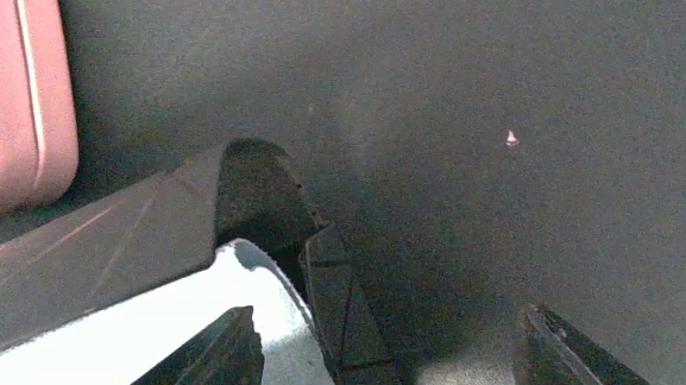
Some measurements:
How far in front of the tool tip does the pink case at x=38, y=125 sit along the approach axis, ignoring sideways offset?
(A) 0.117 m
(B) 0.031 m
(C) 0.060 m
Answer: B
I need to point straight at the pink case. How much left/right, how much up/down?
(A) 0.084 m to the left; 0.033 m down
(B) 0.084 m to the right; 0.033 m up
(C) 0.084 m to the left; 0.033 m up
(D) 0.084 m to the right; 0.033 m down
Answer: C
